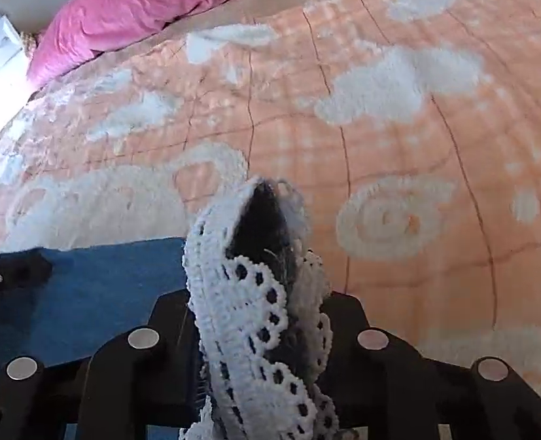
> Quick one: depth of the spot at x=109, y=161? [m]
around 0.426 m
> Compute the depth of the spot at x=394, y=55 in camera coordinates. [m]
around 0.311 m
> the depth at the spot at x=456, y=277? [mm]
around 172 mm
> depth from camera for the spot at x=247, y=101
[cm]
around 37.0 cm
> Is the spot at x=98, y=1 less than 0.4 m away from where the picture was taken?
no
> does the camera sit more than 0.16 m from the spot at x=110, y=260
yes
